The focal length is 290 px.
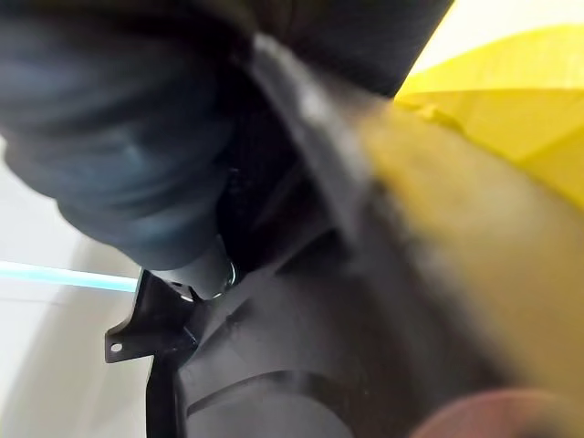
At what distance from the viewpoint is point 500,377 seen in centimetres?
7.0

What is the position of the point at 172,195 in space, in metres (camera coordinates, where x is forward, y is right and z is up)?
(0.079, -0.029, 0.010)

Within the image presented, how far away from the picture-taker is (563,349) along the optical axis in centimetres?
6.5

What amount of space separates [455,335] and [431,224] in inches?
1.23

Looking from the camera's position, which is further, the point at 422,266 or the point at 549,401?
the point at 422,266

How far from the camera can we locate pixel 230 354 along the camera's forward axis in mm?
145

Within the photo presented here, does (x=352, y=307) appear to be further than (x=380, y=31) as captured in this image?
Yes

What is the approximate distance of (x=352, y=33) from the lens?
0.079 metres

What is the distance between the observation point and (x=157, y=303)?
0.492 ft

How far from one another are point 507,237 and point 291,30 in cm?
8.2

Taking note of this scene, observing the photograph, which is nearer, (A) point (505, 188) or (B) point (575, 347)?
(B) point (575, 347)

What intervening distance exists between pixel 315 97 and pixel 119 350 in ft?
0.480

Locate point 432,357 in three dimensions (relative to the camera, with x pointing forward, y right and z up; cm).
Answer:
(8.4, 4.5, -3.6)

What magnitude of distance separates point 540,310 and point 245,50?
0.100 metres

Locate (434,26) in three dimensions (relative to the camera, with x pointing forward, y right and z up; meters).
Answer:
(0.081, 0.044, 0.058)

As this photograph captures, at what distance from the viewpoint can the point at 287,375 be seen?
120mm

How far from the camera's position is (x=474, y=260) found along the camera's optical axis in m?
0.080

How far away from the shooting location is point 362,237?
0.098 metres

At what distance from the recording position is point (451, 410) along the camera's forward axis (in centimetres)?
8.3

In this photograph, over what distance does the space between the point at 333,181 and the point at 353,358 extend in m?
0.062

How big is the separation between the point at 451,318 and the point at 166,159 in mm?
86
